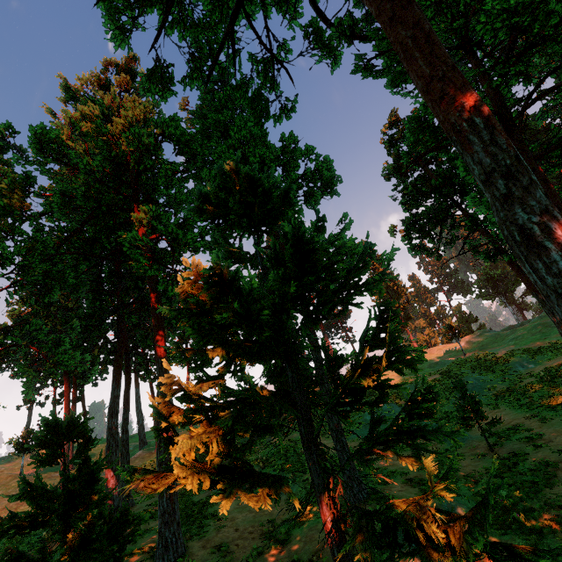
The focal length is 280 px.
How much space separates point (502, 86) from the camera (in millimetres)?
10609

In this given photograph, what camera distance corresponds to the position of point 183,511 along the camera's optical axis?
15906mm

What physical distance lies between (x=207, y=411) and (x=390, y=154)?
28.8 meters

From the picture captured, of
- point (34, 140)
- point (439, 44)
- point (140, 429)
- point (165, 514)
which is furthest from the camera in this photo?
point (140, 429)

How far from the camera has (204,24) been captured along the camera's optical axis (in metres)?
10.9

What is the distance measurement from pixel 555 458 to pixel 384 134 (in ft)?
81.5

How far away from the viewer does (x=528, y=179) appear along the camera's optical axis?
4.50m

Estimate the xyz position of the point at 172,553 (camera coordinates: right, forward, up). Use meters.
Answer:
(-4.20, 10.88, -10.55)

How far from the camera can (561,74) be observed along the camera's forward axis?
8.73 meters

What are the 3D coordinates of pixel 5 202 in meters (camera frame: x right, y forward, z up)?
(-13.30, 13.58, 3.80)

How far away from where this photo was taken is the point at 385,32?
5.89 metres

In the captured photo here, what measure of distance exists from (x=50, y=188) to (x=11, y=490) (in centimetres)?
3372

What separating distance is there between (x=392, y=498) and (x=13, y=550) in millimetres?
11772

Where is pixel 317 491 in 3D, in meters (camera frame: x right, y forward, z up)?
(0.69, 5.30, -3.96)

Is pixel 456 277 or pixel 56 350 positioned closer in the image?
pixel 56 350

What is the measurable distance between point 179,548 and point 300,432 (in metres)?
10.2

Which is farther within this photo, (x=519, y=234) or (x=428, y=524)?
(x=519, y=234)

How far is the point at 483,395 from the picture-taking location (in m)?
22.7

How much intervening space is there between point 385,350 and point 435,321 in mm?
73114

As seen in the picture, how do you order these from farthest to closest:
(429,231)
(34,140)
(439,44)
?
(429,231) → (34,140) → (439,44)

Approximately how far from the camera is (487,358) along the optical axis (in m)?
28.8

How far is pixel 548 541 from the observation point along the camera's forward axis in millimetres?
7871
